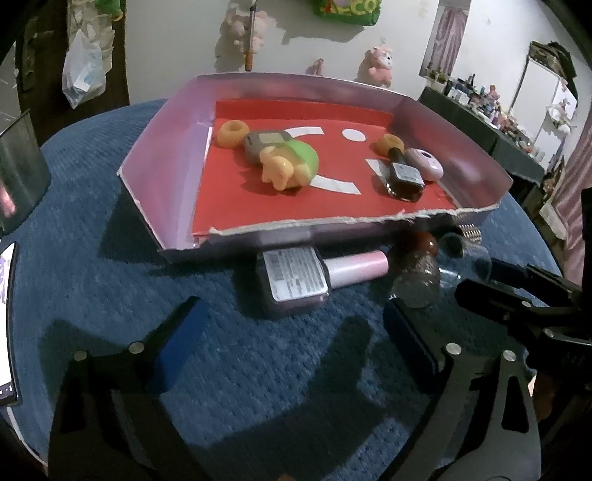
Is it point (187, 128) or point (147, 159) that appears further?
point (187, 128)

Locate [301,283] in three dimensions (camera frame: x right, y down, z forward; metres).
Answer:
(0.004, 0.023, 0.111)

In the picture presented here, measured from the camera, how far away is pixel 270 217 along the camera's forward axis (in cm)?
15.8

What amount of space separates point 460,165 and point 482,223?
3.05 inches

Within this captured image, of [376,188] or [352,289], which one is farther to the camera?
[376,188]

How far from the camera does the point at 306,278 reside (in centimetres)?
11.3

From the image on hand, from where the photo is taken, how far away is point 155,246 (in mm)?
132

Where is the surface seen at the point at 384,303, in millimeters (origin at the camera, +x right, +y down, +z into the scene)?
(55, 41, 128)

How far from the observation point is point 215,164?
194 mm

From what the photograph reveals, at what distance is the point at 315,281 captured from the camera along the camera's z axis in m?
0.113

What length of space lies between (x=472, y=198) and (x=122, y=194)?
37.1cm

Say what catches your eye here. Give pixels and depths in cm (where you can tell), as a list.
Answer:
- phone [7, 326]
- shiny box [19, 178]
- green toy [292, 167]: 16.3 cm
- dark cluttered table [508, 143]
- dark bottle [403, 178]: 18.7 cm
- pink-capped bottle [296, 281]: 11.1 cm

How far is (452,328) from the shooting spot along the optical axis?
11.9cm

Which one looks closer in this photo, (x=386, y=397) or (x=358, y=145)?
(x=386, y=397)

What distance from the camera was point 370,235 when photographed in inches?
5.34

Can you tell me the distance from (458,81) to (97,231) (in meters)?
1.934

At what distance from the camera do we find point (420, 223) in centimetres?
13.7

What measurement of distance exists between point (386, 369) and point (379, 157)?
9.04 inches
